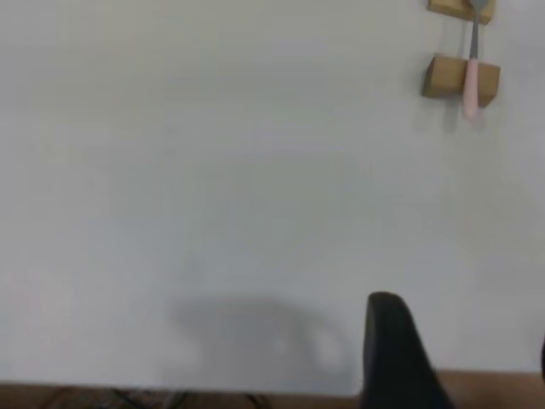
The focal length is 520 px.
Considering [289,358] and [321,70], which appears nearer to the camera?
[289,358]

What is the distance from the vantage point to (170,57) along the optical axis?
501 millimetres

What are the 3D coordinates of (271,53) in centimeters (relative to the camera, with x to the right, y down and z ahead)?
(-0.7, -15.2, 50.3)

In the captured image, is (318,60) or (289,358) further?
(318,60)

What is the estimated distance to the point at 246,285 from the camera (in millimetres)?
456

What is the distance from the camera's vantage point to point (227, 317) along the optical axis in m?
0.450

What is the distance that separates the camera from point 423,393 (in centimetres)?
8.4

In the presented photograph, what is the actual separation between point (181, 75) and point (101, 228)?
0.162m

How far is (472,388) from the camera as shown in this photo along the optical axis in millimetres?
444

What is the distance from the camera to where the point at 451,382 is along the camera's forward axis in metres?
0.445

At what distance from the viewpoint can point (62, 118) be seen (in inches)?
19.16

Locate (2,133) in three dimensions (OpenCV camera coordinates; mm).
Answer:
(-253, -71, 484)

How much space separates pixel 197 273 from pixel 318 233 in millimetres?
113

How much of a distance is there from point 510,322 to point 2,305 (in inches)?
17.20

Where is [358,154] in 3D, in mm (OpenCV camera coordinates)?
(75, -52, 483)

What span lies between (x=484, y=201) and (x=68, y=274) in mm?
374

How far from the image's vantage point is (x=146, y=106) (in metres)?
0.490

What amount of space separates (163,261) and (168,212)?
1.72 inches

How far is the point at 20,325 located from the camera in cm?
44.8

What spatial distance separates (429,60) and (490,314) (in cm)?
24.2
